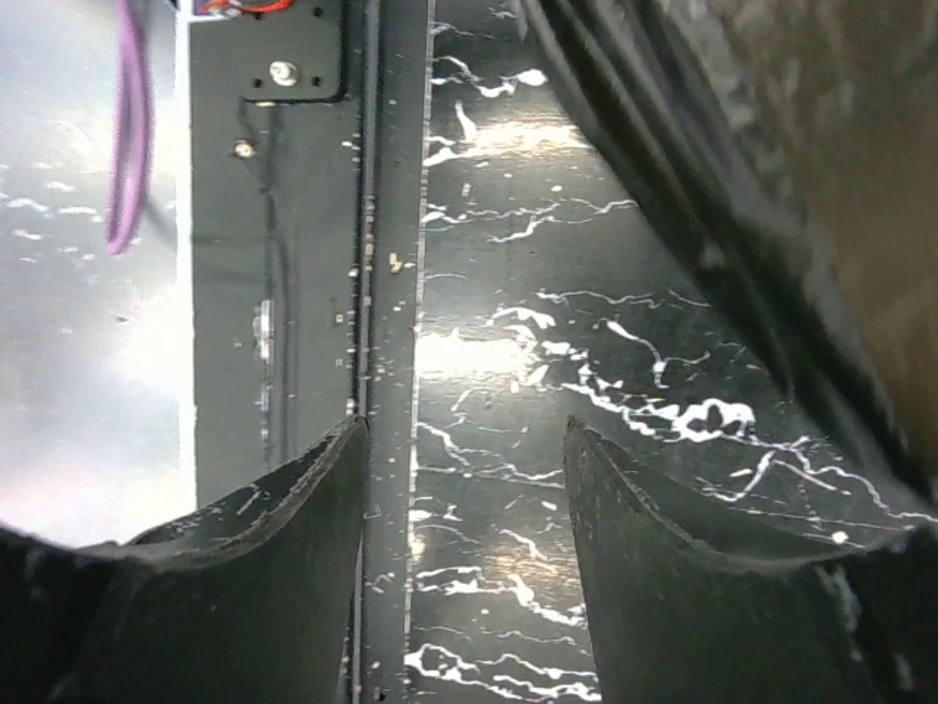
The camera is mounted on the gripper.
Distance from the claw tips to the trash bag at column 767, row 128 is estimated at 26.8 cm.
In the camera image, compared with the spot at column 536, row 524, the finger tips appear higher.
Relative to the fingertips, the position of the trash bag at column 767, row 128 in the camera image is higher.
